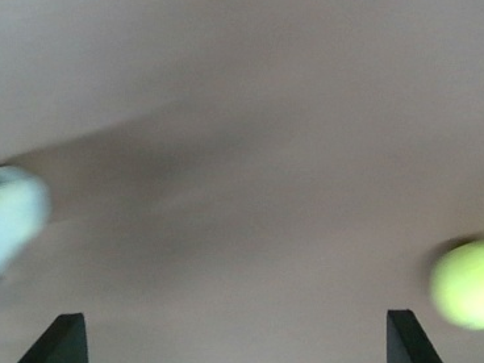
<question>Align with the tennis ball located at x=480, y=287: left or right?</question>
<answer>Right</answer>
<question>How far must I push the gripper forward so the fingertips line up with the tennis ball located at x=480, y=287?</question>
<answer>22.3 cm</answer>
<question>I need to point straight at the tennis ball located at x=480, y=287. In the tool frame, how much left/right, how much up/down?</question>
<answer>Right by 17.7 cm, down by 8.6 cm</answer>
